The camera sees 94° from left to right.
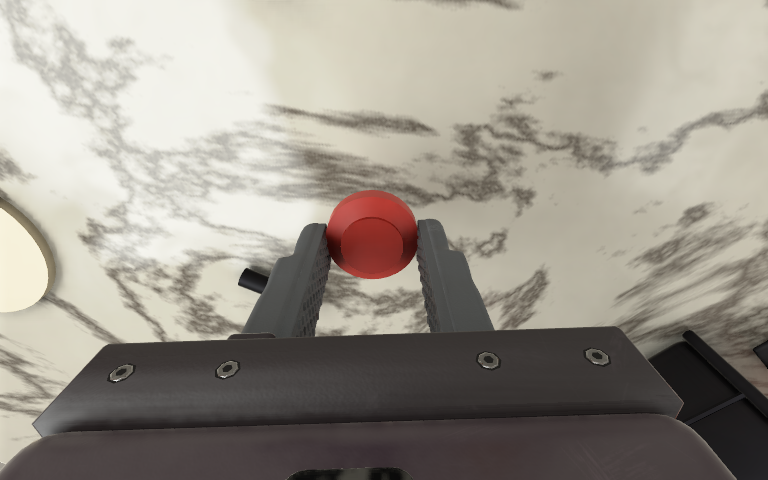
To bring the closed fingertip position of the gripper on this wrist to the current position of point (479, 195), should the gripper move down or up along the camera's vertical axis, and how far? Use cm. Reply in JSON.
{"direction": "up", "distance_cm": 2.6}

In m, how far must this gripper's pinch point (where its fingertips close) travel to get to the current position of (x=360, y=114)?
0.068

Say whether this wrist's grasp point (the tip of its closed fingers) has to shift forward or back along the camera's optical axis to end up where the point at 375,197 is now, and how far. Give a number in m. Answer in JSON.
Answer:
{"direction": "back", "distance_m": 0.019}

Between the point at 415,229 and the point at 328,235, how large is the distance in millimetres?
37

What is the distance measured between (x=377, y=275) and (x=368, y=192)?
0.038 m

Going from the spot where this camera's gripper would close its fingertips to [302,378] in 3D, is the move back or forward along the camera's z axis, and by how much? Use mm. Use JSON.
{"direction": "back", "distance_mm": 97}

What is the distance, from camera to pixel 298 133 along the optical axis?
7.43 inches

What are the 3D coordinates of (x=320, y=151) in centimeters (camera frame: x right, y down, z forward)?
(-3.4, -4.8, 19.3)

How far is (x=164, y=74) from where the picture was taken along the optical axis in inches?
6.89

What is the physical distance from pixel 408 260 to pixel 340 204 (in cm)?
3.8

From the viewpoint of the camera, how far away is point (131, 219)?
0.691 feet

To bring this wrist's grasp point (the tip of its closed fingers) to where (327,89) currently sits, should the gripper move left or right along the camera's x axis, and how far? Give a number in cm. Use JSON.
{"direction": "left", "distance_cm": 2.3}

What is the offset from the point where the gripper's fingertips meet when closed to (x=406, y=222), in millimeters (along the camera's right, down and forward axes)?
(14, -8, -15)

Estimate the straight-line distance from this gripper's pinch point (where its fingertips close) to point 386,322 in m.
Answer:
0.102

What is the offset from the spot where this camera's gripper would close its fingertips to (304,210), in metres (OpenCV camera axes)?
(-0.041, -0.017, 0.045)

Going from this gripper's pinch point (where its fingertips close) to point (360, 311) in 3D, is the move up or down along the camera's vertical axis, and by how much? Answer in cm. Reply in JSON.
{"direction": "down", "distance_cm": 4.8}

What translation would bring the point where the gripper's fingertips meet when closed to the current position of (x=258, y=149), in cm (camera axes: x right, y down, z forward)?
(-6.2, -4.9, 2.9)

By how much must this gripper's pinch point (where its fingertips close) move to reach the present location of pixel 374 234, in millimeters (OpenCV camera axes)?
(1, -3, -17)

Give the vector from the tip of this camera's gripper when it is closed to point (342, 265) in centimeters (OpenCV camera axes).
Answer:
(-1.3, 1.1, -0.5)

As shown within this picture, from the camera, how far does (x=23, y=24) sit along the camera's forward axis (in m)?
0.165
